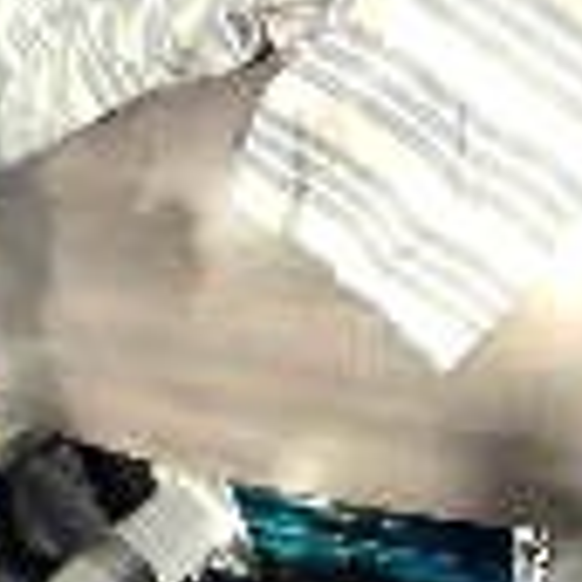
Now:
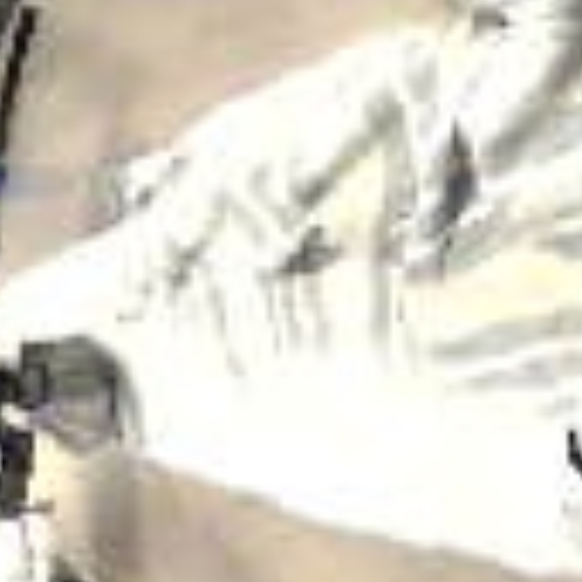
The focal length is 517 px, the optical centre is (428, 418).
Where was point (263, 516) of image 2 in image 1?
[106, 125]
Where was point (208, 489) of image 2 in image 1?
[56, 145]
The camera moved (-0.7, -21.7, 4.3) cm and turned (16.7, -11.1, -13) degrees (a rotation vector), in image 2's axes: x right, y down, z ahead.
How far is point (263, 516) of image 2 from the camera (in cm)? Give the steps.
Same point in image 1: (106, 125)
Lens distortion: too large to triangulate
Depth ≈ 34.6 cm
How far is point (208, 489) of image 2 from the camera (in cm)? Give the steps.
Same point in image 1: (56, 145)
Lens distortion: too large to triangulate
Depth ≈ 38.6 cm
